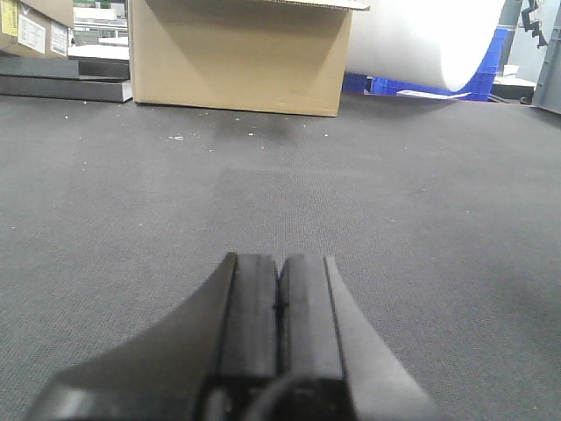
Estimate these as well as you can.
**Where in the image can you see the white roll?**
(x=429, y=39)

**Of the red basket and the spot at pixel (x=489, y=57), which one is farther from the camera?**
not in the image

